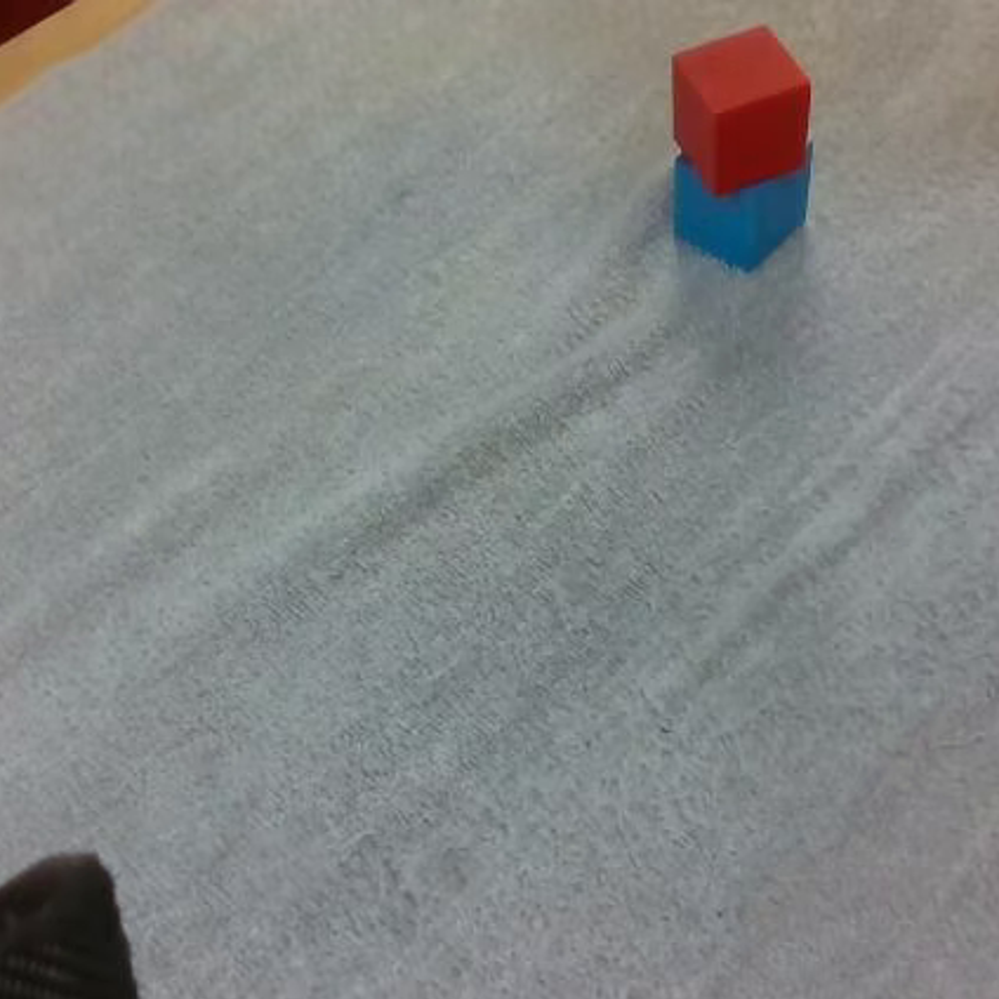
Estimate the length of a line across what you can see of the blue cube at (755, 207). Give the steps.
True size ~ 5.4 cm
Edge pixels: (675, 207), (806, 207)
Apparent size = 806 - 675 = 131 px
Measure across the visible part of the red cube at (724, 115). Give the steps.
True size ~ 5.7 cm
Edge pixels: (674, 133), (808, 88)
Apparent size = sqrt((808 - 674)**2 + (133 - 88)**2) = 141 px
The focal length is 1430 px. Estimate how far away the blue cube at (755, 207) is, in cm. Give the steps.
Depth = focal length * true size / apparent size = 1430 * 5.4 / 131 = 58.9 cm
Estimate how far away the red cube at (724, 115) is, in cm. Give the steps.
Depth = focal length * true size / apparent size = 1430 * 5.7 / 141 = 57.8 cm
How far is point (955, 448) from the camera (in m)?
0.530
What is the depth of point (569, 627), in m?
0.493
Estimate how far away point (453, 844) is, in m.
0.449
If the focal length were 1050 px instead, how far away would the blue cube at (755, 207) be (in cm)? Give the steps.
Depth = focal length * true size / apparent size = 1050 * 5.4 / 131 = 43.3 cm
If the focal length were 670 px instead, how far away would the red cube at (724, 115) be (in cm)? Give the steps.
Depth = focal length * true size / apparent size = 670 * 5.7 / 141 = 27.1 cm
